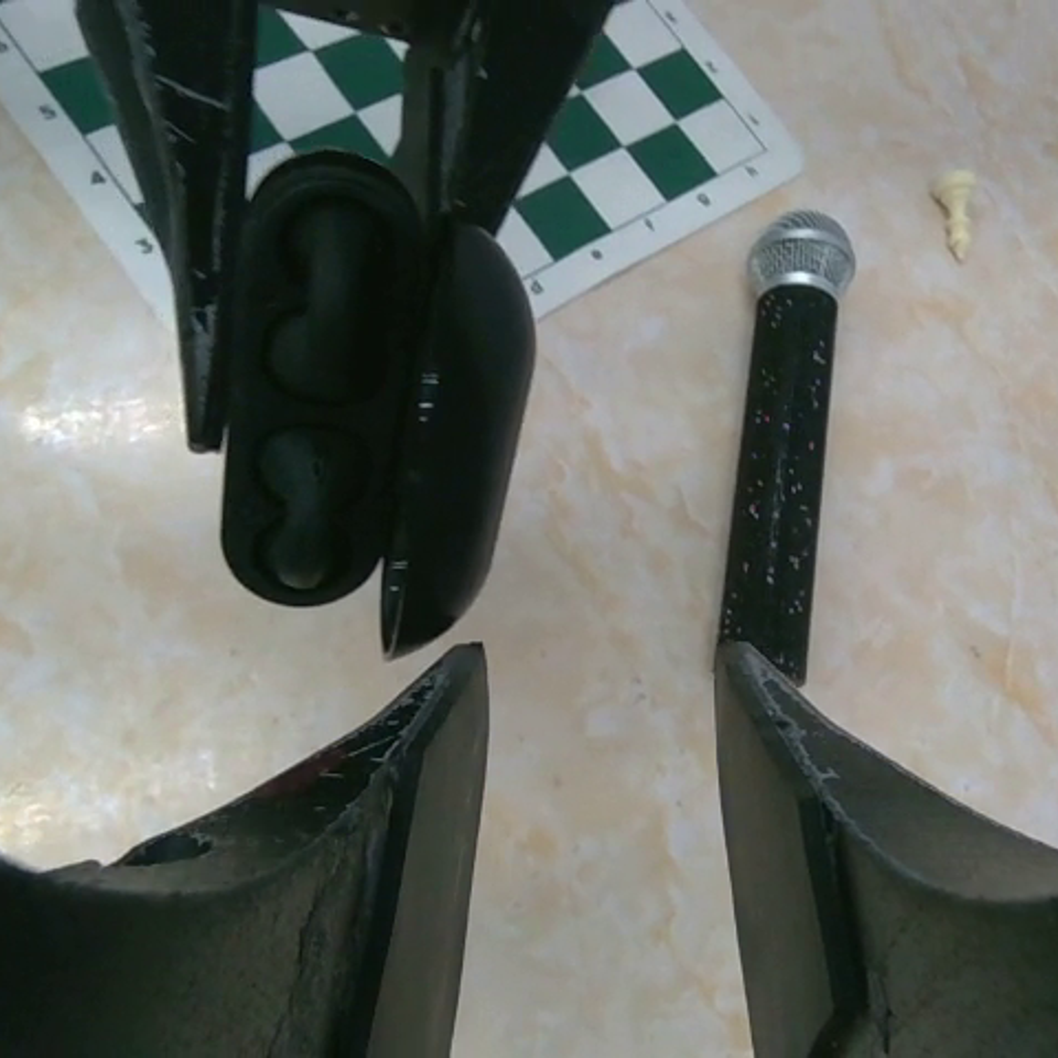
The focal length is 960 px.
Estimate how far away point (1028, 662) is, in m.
0.470
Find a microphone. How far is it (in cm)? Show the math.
Pixel: (801, 263)
Edge pixels: (742, 439), (825, 449)
Span in the image = sqrt((825 - 742)**2 + (449 - 439)**2) = 84 px
Actual span ~ 3.7 cm
Depth = focal length * actual span / span in the image = 960 * 3.7 / 84 = 42.3 cm
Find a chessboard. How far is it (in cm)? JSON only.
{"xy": [671, 148], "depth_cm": 49.7}
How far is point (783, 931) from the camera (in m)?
0.090
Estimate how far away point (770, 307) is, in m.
0.448
